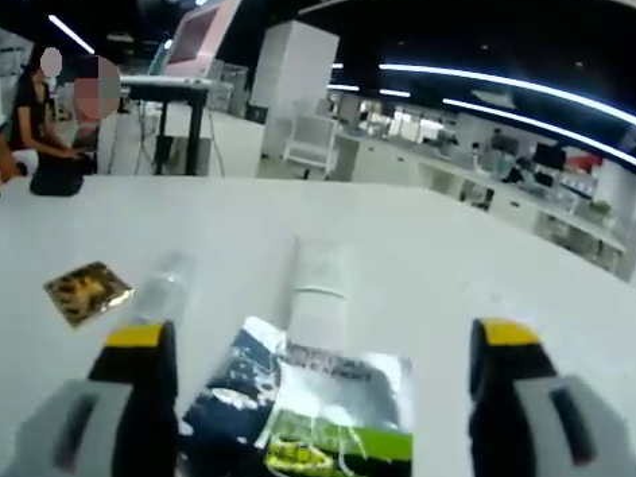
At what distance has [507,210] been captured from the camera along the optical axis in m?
1.766

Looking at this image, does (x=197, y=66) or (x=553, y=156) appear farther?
(x=553, y=156)

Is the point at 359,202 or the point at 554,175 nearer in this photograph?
the point at 359,202

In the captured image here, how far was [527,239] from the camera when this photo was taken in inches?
23.64

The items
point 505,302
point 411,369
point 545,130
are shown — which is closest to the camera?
point 411,369

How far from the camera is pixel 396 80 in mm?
4721

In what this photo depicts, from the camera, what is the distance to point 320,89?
451.5 cm

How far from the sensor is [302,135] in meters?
2.770

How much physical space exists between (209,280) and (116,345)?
159 millimetres

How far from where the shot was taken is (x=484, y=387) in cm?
7.4

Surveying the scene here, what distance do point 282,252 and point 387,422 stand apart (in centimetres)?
21.4

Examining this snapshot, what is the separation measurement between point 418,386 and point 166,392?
0.161 metres

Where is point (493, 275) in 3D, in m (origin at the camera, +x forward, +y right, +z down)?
(0.359, 0.259, 0.063)

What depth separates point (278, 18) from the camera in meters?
3.960

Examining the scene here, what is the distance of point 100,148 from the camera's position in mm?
1367

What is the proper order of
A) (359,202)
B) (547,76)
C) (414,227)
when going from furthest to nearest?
(547,76) → (359,202) → (414,227)

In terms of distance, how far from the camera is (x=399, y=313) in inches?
9.75

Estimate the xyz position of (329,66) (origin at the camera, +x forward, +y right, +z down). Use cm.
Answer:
(441.6, 20.5, -307.7)

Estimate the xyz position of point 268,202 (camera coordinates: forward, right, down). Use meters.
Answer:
(0.451, -0.080, -0.057)

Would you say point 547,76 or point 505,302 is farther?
point 547,76

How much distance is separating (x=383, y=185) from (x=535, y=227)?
1737 mm

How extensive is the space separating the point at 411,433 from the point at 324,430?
51 mm

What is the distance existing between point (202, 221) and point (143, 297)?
194 mm
